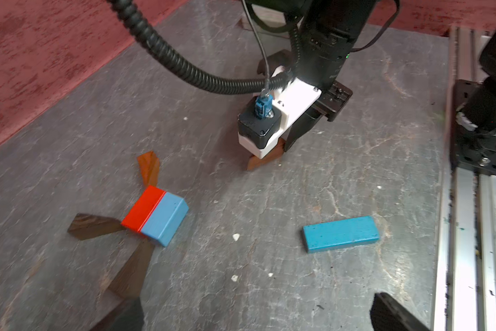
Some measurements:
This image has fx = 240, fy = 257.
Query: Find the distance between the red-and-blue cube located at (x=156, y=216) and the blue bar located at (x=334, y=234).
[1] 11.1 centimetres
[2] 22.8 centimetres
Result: [2]
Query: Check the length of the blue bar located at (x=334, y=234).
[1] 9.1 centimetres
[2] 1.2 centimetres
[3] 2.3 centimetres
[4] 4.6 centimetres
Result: [1]
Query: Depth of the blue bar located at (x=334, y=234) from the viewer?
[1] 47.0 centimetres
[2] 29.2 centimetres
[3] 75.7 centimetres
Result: [2]
